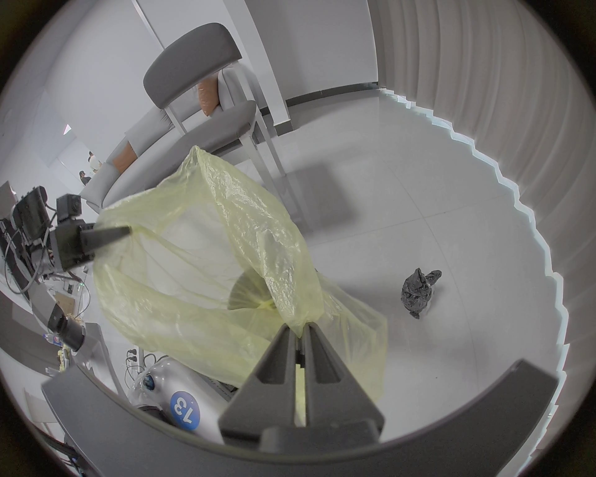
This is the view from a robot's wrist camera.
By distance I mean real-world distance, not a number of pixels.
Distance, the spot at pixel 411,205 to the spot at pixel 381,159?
32.8 centimeters
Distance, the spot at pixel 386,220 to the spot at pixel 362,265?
21.0 centimeters
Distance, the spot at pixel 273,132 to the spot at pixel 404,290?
143.5 centimeters
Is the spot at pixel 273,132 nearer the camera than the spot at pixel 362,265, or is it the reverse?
The spot at pixel 362,265
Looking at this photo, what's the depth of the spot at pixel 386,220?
57.0 centimeters
